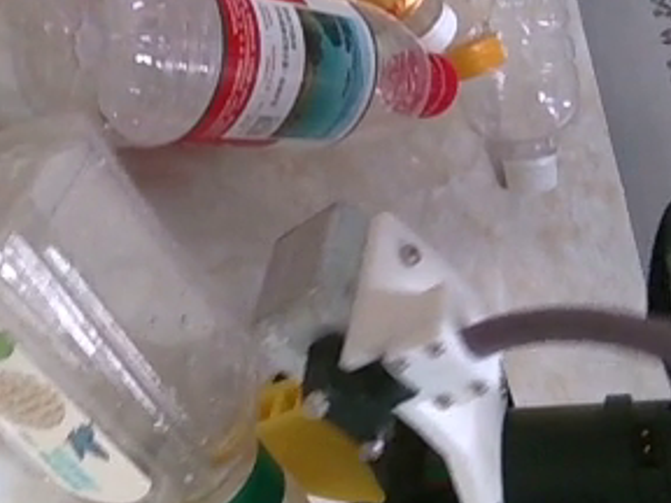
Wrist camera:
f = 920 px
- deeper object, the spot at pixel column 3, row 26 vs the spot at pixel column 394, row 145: spot at pixel column 394, row 145
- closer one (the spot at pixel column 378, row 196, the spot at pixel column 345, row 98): spot at pixel column 345, row 98
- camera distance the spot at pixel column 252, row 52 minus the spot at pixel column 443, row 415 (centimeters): 8.4
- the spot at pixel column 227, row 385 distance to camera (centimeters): 25.5
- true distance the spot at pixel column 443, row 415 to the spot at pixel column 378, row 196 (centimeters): 25.4
